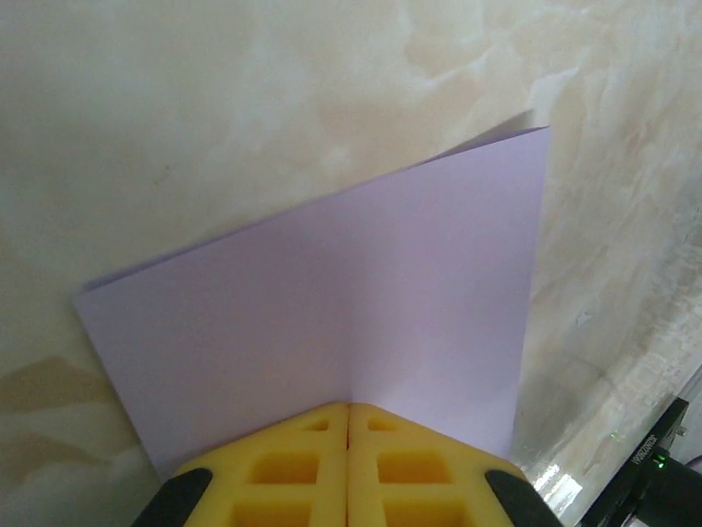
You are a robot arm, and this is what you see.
1. Operator question: how far should I jog the arm left/right and up/down to center on the paper @ column 329, row 296? No need to be exact.
Move the gripper 0.00m left and 0.03m up.
